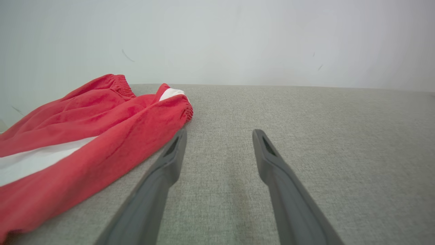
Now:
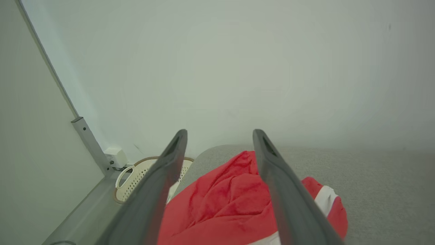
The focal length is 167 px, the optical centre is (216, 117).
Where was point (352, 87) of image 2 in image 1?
[244, 25]
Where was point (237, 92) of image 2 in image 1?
[128, 28]
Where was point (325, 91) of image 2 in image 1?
[219, 29]
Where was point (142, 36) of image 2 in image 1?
out of view
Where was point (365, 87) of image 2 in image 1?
[255, 24]
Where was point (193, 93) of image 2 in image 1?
[77, 30]
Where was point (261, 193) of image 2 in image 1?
[105, 103]
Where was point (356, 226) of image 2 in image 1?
[201, 124]
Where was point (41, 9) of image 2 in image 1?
out of view
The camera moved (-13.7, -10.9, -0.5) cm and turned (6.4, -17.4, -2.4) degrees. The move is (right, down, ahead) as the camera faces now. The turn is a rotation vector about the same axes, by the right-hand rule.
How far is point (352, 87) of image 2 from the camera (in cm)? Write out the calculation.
Match in image 1: (244, 25)
Lens distortion: too large to triangulate
Estimated depth ≈ 40.8 cm
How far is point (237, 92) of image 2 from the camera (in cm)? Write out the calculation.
Match in image 1: (128, 28)
Lens distortion: small
Without the rotation = (128, 28) rotated by (-6.4, 17.4, 2.4) degrees = (191, 56)
Shift in x = 191 - 237 = -46 px
Pixels from centre = 191 - 216 = -25 px
Depth = (focal length * move right - pixels from centre * move ahead) / shift = (167 * (-13.7) - (-25) * (-0.5)) / (-46) = (-2287.9 - 12.5) / (-46) = -2300.4 / (-46) = 50.0 cm
